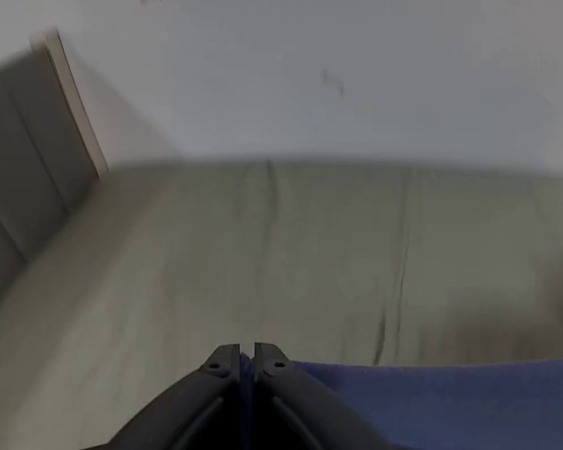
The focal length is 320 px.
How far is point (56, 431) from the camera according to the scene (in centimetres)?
26.3

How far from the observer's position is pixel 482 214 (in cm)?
48.6

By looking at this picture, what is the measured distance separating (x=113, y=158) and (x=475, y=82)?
86.2cm

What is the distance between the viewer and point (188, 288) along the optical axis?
16.60 inches

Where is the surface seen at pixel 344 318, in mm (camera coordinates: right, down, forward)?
(77, 112, 374)

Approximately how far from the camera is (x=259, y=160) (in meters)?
0.654

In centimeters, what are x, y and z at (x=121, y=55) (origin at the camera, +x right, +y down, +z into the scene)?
(-33.6, -36.5, 56.9)

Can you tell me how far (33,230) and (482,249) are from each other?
80.5 centimetres

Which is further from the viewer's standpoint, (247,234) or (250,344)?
(247,234)

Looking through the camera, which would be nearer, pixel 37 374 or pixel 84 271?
pixel 37 374

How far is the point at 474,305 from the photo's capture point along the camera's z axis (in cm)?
36.5

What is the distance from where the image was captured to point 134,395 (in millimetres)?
306

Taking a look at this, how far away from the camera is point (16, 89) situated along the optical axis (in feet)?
1.456

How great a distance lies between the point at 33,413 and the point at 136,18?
69.9cm

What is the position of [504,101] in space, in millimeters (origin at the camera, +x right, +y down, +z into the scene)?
(467, -246, 535)

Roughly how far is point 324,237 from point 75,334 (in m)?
0.387

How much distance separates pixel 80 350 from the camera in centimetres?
34.8

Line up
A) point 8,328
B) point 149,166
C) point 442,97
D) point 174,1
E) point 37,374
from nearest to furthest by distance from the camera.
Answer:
point 37,374 < point 8,328 < point 174,1 < point 442,97 < point 149,166

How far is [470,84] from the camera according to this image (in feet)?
1.738

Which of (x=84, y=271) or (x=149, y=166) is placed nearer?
(x=84, y=271)

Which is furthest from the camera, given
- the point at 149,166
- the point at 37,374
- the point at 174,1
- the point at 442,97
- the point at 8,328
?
the point at 149,166

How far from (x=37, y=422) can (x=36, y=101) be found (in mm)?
593

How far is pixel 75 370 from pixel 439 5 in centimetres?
79.6
